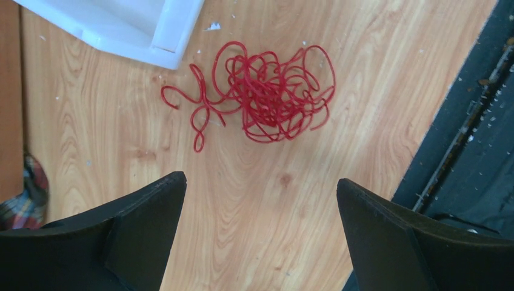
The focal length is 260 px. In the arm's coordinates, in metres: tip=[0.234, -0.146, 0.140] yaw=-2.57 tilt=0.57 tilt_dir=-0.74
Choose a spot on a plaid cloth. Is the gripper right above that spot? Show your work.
Plaid cloth: pixel (22, 210)
Going straight down, the gripper lands at: (283, 126)
Gap right in the picture: about -0.334 m
Gap up in the picture: about -0.125 m
Picture right, in the arm's axes = (cos(yaw), sin(yaw)) = (cos(-2.57), sin(-2.57)) = (-0.841, -0.541)
Picture up, in the arm's axes = (-sin(yaw), cos(yaw)) = (0.541, -0.841)
Move = gap right * picture right + gap up * picture up = -0.334 * (-0.841, -0.541) + (-0.125) * (0.541, -0.841) = (0.213, 0.286) m
Goal = tip + move = (0.234, -0.146) + (0.213, 0.286) = (0.447, 0.140) m
Length of the move = sqrt(0.213^2 + 0.286^2) = 0.357 m
Lined up (within 0.02 m)? 0.357 >= 0.02, so no
